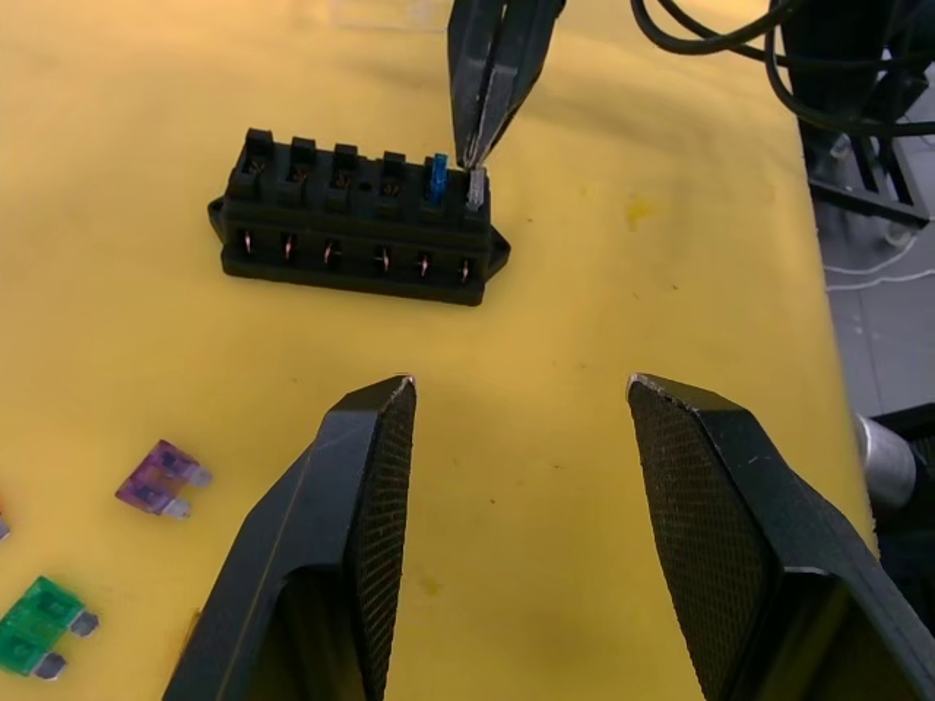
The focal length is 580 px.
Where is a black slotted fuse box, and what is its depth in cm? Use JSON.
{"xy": [307, 215], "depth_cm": 18.8}
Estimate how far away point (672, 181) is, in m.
0.276
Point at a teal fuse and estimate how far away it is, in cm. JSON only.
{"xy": [47, 612], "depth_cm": 13.3}
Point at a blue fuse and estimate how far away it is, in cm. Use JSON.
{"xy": [440, 164], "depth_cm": 19.5}
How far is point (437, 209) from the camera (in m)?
0.190
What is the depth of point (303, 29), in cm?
31.0
